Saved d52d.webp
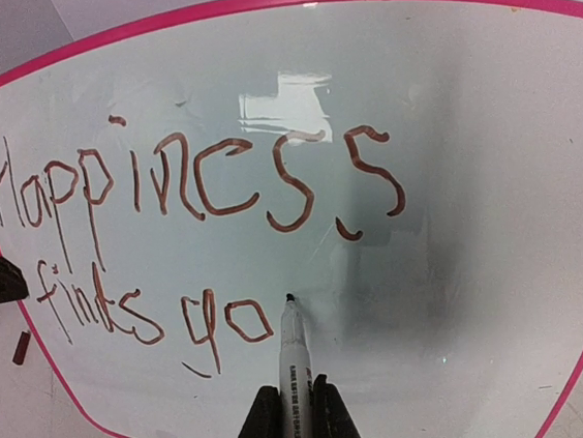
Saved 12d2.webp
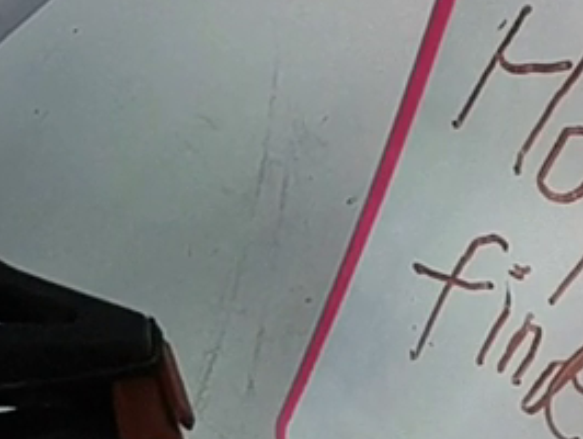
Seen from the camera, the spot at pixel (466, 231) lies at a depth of 23.7 centimetres.
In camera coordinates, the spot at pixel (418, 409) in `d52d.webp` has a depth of 17.0 centimetres.
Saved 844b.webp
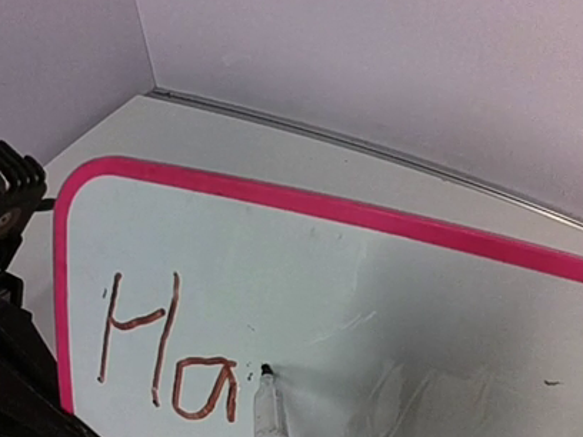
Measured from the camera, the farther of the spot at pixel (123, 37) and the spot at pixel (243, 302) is the spot at pixel (123, 37).
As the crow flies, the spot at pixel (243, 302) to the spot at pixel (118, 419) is 7.7 centimetres.
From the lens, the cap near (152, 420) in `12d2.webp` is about 13.2 centimetres away.
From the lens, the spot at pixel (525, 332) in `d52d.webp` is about 14.1 centimetres away.
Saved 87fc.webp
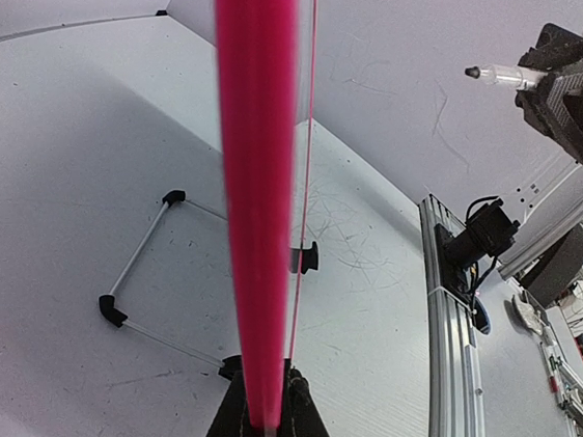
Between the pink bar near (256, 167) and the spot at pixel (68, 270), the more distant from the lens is the spot at pixel (68, 270).
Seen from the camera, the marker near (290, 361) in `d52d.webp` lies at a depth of 10.2 centimetres.
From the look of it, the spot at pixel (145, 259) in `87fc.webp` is 28.0 centimetres from the camera.
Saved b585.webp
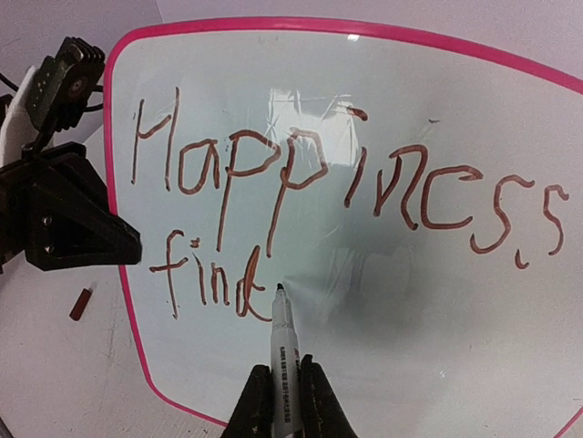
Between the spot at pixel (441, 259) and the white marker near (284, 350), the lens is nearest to the white marker near (284, 350).
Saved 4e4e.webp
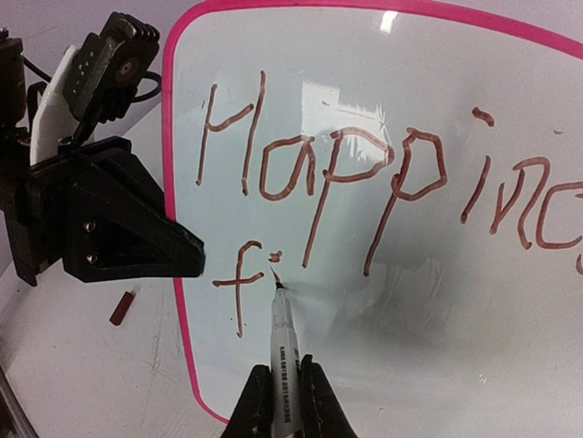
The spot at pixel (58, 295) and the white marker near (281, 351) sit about 40.6 centimetres from each other.
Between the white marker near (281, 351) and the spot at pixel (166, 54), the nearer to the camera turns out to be the white marker near (281, 351).
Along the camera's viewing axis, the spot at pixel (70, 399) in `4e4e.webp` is 26.1 centimetres out.
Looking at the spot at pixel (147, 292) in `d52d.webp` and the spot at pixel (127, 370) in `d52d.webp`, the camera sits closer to the spot at pixel (147, 292) in `d52d.webp`.
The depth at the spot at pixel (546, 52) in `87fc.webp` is 13.0 centimetres.
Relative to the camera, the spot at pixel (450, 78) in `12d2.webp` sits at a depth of 22.6 centimetres.
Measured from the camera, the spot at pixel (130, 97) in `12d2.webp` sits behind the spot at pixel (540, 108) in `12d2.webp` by 32.0 centimetres.
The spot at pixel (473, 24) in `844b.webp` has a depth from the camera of 45.8 centimetres.
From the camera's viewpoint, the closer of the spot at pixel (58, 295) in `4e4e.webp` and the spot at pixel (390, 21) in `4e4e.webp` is the spot at pixel (390, 21) in `4e4e.webp`.
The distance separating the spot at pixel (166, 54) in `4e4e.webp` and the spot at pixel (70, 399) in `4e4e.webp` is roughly 36.7 centimetres.
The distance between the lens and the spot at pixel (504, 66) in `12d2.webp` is 21.0 centimetres.
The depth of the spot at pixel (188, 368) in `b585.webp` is 20.4 centimetres.
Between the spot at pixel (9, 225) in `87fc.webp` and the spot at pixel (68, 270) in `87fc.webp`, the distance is 6.2 centimetres.
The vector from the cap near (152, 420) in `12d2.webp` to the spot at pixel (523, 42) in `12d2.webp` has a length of 14.5 centimetres.
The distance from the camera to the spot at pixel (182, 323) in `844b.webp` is 15.0 centimetres.
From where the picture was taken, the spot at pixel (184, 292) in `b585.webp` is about 17.5 centimetres away.
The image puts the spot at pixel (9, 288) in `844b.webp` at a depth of 22.0 centimetres.
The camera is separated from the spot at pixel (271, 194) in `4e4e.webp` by 12.9 centimetres.
